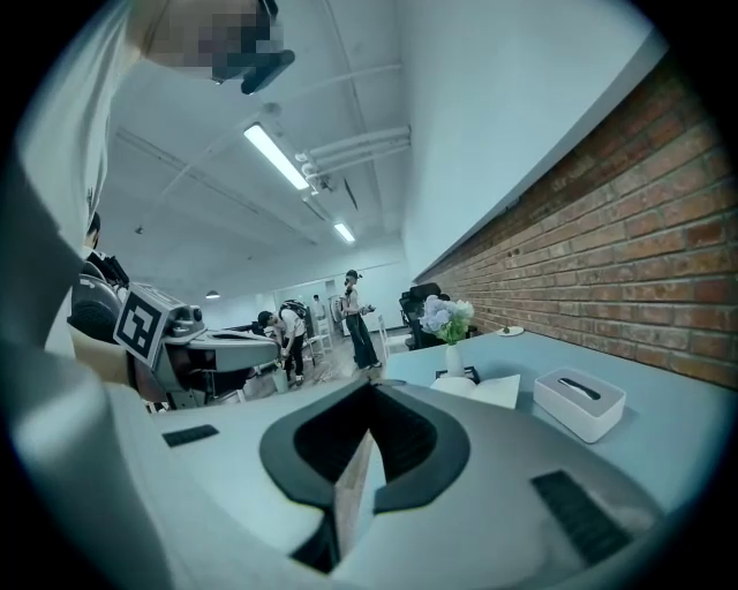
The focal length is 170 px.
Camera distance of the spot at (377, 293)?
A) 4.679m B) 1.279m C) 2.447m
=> A
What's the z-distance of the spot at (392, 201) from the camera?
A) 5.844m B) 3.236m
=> B
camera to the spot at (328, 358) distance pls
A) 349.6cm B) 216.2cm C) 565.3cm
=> A
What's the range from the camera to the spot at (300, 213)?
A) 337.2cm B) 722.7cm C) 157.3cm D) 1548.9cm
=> A
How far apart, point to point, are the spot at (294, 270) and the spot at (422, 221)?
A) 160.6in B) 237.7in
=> A
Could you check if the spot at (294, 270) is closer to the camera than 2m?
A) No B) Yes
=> A
